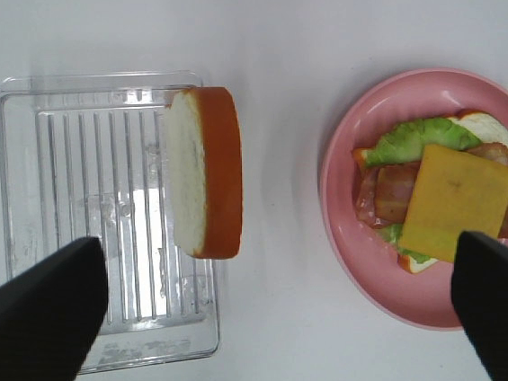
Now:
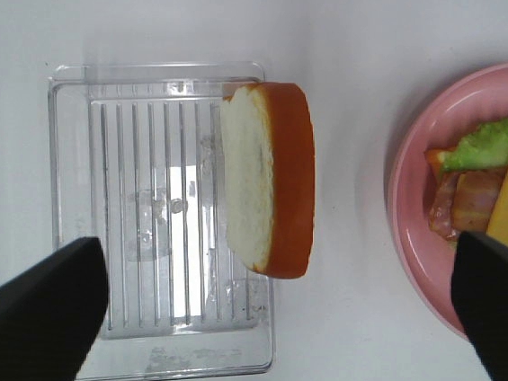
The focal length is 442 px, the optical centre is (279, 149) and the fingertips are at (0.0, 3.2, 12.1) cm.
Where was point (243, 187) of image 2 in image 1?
[182, 183]
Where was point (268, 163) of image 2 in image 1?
[200, 156]
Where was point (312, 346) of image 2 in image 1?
[257, 334]
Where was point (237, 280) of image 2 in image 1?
[185, 277]
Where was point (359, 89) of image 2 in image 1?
[291, 95]
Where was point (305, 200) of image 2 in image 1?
[233, 186]
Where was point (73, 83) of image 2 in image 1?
[20, 93]
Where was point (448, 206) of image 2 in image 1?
[371, 197]
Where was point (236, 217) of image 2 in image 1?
[179, 212]
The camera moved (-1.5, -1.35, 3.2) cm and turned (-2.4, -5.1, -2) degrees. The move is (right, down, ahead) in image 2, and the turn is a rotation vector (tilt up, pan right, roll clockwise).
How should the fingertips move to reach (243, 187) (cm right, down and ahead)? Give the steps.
Same point in image 1: (182, 183)
Lens distortion: small
Without the rotation = (182, 183) rotated by (2.4, 5.1, 2) degrees = (222, 161)
Shift in y = 161 - 187 = -26 px
Pixels from centre = 161 - 149 = 12 px
Depth = (focal length · move down - pixels from centre · move ahead) / shift = (442 · (-1.35) - 12 · 3.2) / (-26) = (-596.7 - 38.4) / (-26) = -635.1 / (-26) = 24.4 cm
Right of the camera = (x - centre x) · depth / focal length = (243 - 279) · 24.4 / 442 = -2.0 cm
Down from the camera = (y - centre y) · depth / focal length = (187 - 149) · 24.4 / 442 = 2.1 cm
From the fingertips = (right, down, depth) - fingertips = (-2.0, 2.1, 24.4) - (0.0, 3.2, 12.1) = (-2.0, -1.1, 12.3) cm
Is that point where the fingertips would close? no
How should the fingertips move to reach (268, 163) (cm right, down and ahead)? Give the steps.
Same point in image 1: (200, 156)
Lens distortion: small
Without the rotation = (200, 156) rotated by (2.4, 5.1, 2) degrees = (240, 135)
Shift in x = 240 - 268 = -28 px
Pixels from centre = 240 - 279 = -39 px
Depth = (focal length · move right - pixels from centre · move ahead) / shift = (442 · (-1.5) - (-39) · 3.2) / (-28) = (-663 - (-124.8)) / (-28) = -538.2 / (-28) = 19.2 cm
Right of the camera = (x - centre x) · depth / focal length = (268 - 279) · 19.2 / 442 = -0.5 cm
Down from the camera = (y - centre y) · depth / focal length = (163 - 149) · 19.2 / 442 = 0.6 cm
From the fingertips = (right, down, depth) - fingertips = (-0.5, 0.6, 19.2) - (0.0, 3.2, 12.1) = (-0.5, -2.6, 7.1) cm
Is that point where the fingertips would close? no
